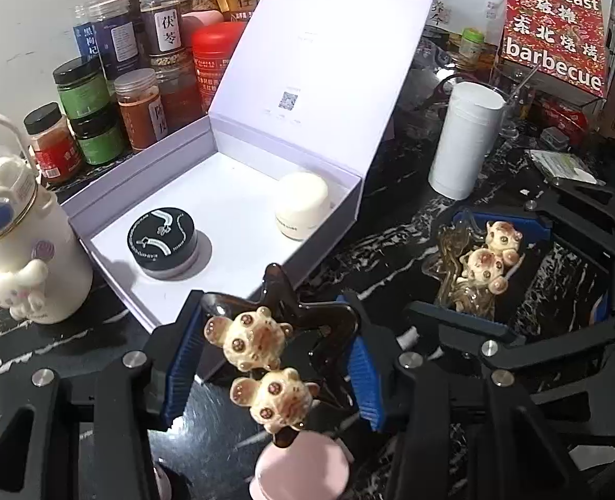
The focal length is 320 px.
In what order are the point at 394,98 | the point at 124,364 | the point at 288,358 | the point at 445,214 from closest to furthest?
1. the point at 124,364
2. the point at 288,358
3. the point at 394,98
4. the point at 445,214

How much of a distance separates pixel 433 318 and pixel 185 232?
0.737 ft

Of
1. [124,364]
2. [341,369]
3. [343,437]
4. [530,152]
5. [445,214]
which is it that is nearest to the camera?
[124,364]

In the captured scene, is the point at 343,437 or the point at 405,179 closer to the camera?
the point at 343,437

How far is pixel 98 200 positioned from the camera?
29.7cm

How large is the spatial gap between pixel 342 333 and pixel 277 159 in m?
0.28

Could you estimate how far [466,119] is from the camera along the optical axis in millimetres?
296

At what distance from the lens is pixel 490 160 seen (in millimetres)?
439

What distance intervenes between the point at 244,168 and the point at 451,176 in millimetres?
258

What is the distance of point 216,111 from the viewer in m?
0.37

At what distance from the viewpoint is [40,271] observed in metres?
0.17

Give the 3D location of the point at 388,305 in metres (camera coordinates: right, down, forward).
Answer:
(0.073, 0.050, 0.282)

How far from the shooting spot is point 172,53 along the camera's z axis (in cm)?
36.7

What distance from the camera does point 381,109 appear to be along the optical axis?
0.927ft

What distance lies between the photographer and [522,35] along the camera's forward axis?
15.73 inches

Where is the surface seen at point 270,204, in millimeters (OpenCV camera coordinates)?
(-41, -50, 351)

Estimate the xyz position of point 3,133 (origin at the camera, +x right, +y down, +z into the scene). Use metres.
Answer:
(-0.519, -0.183, 0.338)

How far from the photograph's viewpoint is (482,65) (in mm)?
508

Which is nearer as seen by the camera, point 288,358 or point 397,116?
point 288,358

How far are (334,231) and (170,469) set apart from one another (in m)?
0.25

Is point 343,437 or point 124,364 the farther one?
point 343,437

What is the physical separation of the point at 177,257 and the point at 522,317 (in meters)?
0.34

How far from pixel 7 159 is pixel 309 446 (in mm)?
282
